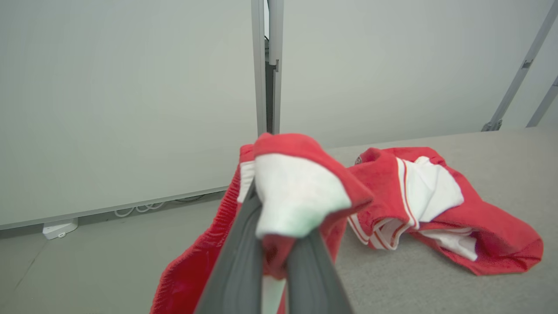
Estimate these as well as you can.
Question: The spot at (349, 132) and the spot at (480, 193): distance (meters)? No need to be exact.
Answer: 0.49 m

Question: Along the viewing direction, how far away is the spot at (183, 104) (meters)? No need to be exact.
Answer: 0.58 m

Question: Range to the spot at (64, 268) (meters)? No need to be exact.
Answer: 0.59 m

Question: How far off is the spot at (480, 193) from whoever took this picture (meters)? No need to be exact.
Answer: 0.33 m

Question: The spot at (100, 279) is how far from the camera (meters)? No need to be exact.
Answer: 0.57 m

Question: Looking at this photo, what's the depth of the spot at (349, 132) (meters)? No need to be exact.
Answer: 0.80 m

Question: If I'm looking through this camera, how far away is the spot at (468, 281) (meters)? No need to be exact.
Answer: 0.22 m

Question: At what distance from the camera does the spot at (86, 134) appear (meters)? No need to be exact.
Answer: 0.55 m

